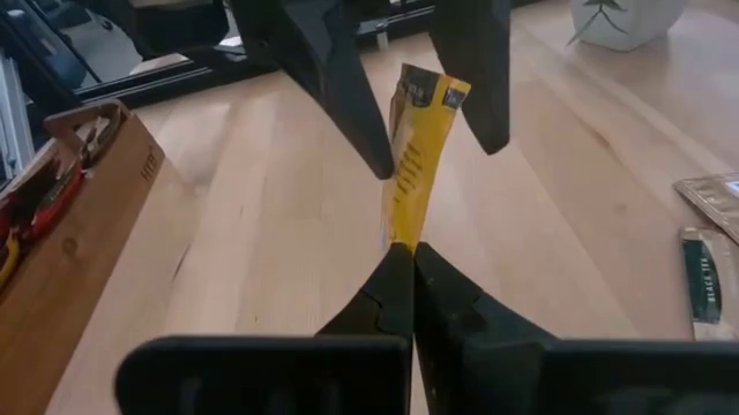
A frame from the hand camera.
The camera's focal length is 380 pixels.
### Need to know the nearer one: point 513,326 or the yellow tea sachet near 412,150. Answer in JSON.
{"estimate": "point 513,326"}

### How far is point 74,360 from me, looking through this camera, in millimetres? Answer in JSON.
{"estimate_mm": 212}

### Which is more close to camera, point 538,148 or point 342,266? Answer in JSON.
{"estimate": "point 342,266"}

### What is the direct line distance between point 74,360 and the yellow tea sachet near 412,150, in millimetres? Answer in JSON.
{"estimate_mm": 234}

### I'd like the distance from the camera to point 632,319. [millimetres] Answer in JSON.
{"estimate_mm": 159}

### From where this photo was taken, how far away is point 47,228, in millimetres? Answer in JSON.
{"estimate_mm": 219}

### Check whether the distance from the camera to point 286,331 is below 80 millimeters. Answer in JSON.
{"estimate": false}

